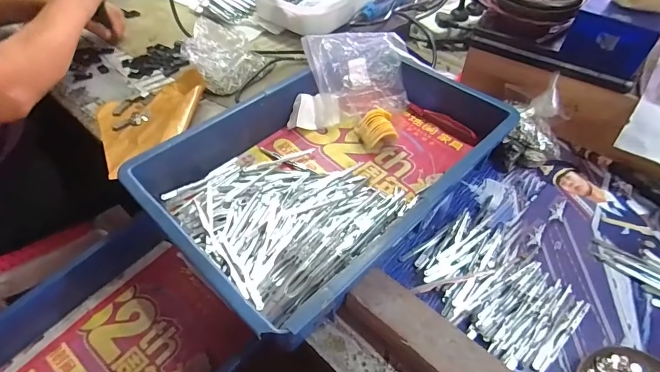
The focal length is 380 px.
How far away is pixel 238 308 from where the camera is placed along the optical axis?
0.330m

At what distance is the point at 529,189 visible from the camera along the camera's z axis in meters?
0.523

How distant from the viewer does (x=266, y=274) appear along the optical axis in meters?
0.387

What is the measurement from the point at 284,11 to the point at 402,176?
1.455ft

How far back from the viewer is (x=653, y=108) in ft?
1.591

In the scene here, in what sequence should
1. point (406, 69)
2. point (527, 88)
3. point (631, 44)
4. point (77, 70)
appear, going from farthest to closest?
point (77, 70), point (406, 69), point (527, 88), point (631, 44)

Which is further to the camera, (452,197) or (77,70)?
(77,70)

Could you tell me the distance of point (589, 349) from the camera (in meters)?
0.374

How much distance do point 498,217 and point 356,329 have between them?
0.788 ft

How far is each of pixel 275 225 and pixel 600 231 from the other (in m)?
0.411

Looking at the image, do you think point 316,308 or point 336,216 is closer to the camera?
point 316,308

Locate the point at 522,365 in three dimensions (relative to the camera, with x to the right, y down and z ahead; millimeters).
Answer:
(187, 174, 364)

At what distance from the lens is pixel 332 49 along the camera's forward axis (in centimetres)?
55.6

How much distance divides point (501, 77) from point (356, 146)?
0.244 meters

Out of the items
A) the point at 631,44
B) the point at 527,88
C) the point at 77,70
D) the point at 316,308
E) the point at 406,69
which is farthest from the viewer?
the point at 77,70

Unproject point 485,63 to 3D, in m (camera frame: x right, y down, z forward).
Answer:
(0.242, -0.191, 0.588)

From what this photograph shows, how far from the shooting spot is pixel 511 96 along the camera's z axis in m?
0.565

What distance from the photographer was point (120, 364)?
1.725ft

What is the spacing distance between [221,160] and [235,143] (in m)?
0.031

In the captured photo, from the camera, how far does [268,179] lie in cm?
50.5

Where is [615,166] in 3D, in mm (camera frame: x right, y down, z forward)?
(420, -29, 552)

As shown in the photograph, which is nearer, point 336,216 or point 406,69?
point 336,216

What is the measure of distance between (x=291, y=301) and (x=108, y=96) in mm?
524
